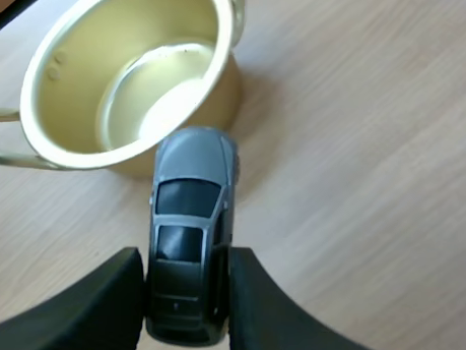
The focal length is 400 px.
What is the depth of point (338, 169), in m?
0.247
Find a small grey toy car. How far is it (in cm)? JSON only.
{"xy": [198, 163], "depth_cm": 11.5}
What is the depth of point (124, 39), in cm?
33.1
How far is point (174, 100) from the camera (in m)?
0.321
